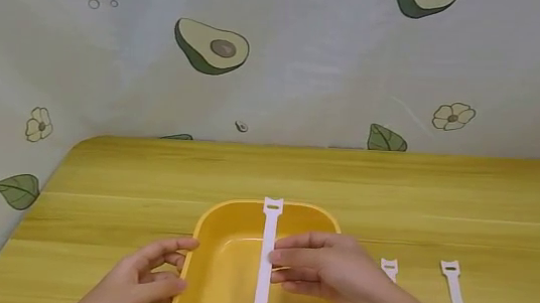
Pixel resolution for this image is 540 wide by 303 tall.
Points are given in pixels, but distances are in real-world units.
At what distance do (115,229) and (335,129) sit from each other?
34.4 cm

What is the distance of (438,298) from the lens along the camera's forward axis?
516 millimetres

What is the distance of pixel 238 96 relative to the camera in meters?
0.68

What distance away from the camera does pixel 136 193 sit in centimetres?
64.8

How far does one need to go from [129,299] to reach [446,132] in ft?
1.62

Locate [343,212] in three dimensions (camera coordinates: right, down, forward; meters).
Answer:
(0.096, 0.088, 0.605)

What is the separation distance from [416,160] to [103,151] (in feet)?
1.53

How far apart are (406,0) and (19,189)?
1.805ft

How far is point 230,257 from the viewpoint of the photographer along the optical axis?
56.3cm

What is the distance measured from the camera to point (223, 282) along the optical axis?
0.54 m

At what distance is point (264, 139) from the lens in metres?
0.73

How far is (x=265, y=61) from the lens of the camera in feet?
2.08

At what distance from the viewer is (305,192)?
2.094ft

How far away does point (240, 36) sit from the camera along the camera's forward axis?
0.61 m

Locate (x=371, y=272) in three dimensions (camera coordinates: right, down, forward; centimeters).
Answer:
(8.9, 11.8, 40.5)

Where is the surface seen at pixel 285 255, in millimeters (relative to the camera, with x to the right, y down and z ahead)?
(14, 108, 436)
